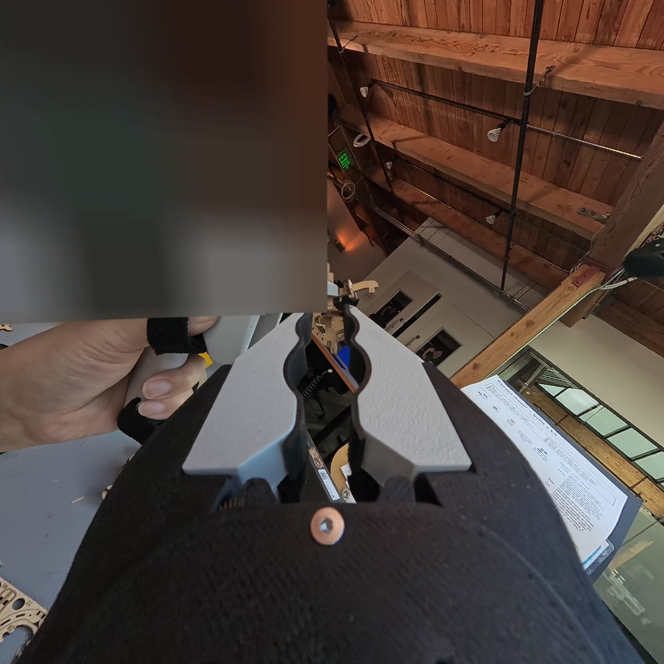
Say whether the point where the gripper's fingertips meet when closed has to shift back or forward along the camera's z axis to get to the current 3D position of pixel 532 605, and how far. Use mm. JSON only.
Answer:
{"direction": "back", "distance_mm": 112}

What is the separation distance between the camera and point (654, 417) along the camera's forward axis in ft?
9.503

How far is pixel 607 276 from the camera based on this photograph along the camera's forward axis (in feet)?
7.945

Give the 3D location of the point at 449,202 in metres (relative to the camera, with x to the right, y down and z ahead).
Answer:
(1.965, -2.173, 4.662)

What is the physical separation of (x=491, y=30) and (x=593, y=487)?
3394mm

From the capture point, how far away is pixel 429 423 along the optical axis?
0.074m

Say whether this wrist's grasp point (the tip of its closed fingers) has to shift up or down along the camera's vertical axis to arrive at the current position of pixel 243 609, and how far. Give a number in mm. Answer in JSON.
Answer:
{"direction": "down", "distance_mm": 54}

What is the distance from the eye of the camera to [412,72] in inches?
128.69

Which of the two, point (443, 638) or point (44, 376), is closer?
point (443, 638)

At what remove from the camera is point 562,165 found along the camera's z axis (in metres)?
2.655

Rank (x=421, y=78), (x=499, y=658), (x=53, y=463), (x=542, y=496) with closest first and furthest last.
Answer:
(x=499, y=658) < (x=542, y=496) < (x=53, y=463) < (x=421, y=78)

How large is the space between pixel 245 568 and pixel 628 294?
4.628m

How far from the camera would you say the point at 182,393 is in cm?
17.7

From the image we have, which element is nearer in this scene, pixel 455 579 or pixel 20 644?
pixel 455 579

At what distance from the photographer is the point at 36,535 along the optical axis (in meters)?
0.271

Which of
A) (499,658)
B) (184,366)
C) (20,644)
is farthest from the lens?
(20,644)

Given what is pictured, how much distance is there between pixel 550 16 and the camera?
76.13 inches

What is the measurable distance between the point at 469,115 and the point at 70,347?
4138mm

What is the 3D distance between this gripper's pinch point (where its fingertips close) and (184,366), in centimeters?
10.3

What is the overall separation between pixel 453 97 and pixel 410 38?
0.708 meters

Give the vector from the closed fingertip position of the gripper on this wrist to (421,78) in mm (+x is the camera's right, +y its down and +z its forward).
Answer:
(1032, -2917, 3069)

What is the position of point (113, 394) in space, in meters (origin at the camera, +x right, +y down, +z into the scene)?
(-0.134, 0.038, 0.170)

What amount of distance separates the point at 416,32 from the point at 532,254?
297.6 centimetres

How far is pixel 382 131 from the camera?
4309 millimetres

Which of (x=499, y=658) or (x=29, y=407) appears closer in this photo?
(x=499, y=658)

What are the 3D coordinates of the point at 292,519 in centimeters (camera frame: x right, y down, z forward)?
(-0.7, 3.4, 5.1)
